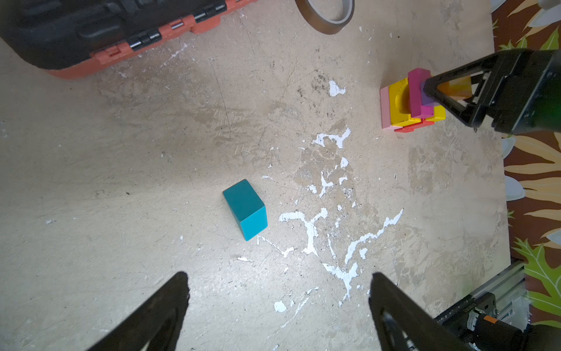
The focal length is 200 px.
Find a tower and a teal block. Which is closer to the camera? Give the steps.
Tower: at (407, 103), depth: about 28.8 cm
Teal block: at (246, 209), depth: about 19.7 cm
Compare the depths: 19.7 < 28.8
Closer: teal block
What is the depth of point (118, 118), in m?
0.175
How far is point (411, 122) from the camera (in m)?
0.287
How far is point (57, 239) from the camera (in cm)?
15.7
